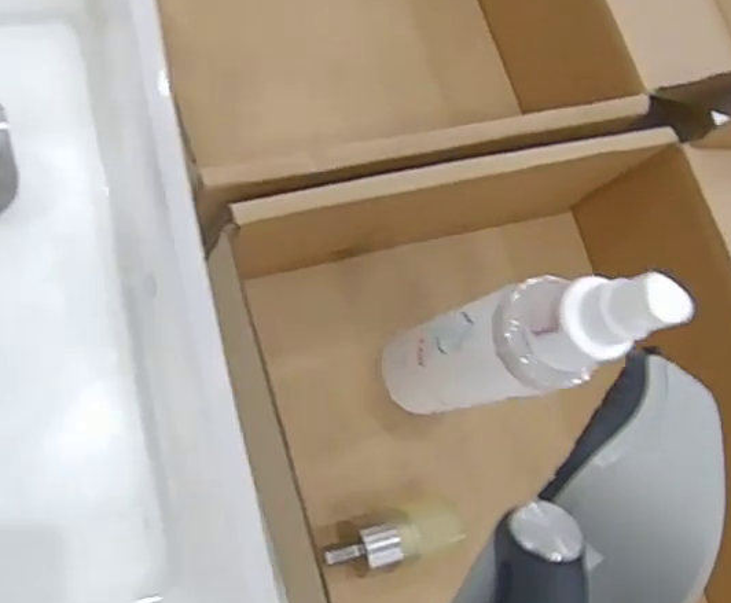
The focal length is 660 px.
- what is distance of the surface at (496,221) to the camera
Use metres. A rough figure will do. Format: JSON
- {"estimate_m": 0.34}
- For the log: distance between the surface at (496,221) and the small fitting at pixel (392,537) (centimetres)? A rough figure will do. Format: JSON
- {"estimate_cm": 16}
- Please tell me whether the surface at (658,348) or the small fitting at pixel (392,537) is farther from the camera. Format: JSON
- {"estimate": "surface at (658,348)"}
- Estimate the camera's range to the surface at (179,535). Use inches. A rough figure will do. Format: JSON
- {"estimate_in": 10}
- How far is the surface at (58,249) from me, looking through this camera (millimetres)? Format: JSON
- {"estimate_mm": 268}
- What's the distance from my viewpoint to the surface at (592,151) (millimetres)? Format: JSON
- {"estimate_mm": 297}
